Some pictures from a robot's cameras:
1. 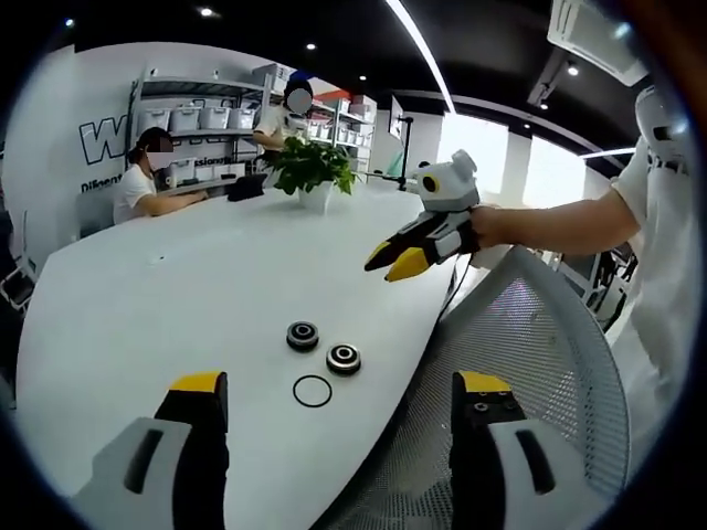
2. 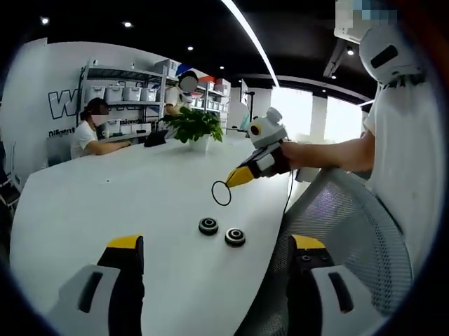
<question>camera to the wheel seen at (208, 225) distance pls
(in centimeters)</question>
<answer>30 centimeters</answer>
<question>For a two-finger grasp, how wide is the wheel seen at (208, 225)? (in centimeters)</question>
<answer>4 centimeters</answer>
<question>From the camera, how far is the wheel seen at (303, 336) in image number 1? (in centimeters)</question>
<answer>29 centimeters</answer>
